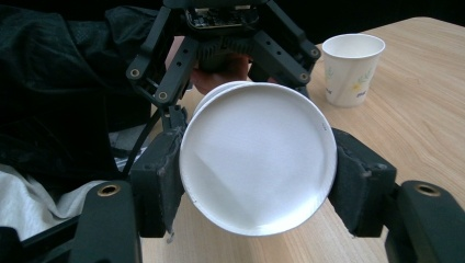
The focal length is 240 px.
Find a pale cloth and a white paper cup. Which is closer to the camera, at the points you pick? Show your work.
Pale cloth: pixel (31, 213), depth ≈ 22.0 cm
White paper cup: pixel (257, 156), depth ≈ 8.4 cm
Compare the depths: 8.4 < 22.0
Closer to the camera: white paper cup
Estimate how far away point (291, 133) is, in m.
0.083
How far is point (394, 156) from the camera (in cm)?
26.0
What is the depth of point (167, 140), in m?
0.084
